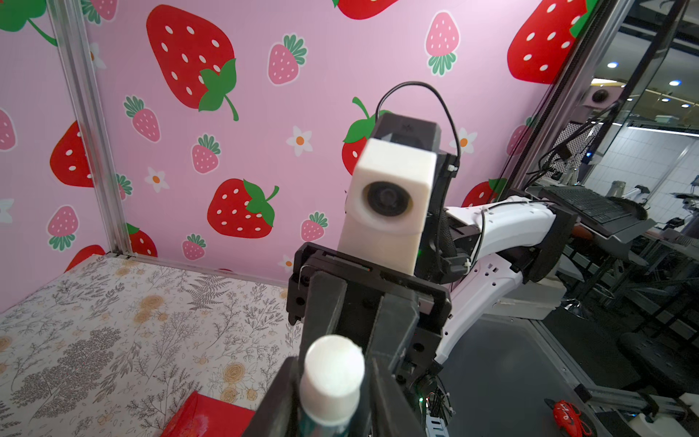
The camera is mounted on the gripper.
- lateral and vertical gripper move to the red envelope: left by 215 mm, down by 347 mm
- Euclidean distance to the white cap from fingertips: 33 mm
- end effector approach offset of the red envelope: 159 mm
